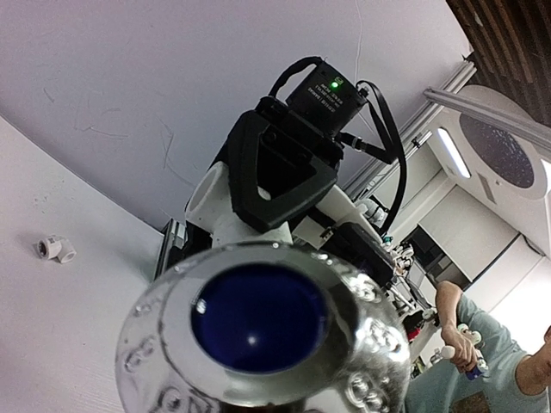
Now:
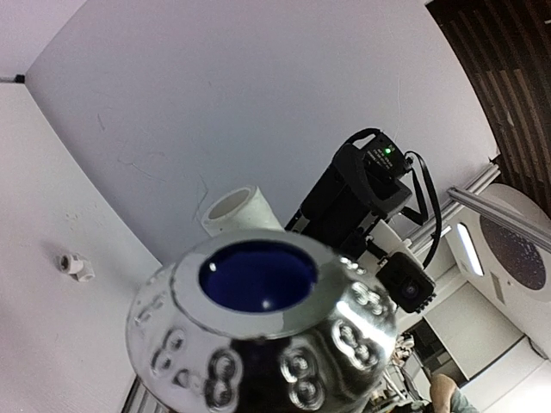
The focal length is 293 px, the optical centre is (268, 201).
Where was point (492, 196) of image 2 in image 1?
[469, 96]
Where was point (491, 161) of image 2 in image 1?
[465, 59]
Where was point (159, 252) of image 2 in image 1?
[138, 210]
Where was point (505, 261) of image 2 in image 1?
[491, 162]
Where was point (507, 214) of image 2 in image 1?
[490, 111]
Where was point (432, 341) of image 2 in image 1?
[431, 247]
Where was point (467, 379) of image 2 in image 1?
[471, 281]
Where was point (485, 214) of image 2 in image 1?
[467, 112]
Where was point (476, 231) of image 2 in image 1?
[457, 133]
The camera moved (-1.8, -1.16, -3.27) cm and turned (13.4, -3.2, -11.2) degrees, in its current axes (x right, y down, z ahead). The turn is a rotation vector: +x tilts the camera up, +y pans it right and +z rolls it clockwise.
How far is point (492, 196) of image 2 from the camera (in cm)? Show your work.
In image 1: (469, 96)
Lens distortion: too large to triangulate
Depth ≈ 228.7 cm
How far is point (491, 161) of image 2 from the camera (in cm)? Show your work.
In image 1: (465, 59)
Lens distortion: too large to triangulate
Depth ≈ 68.6 cm
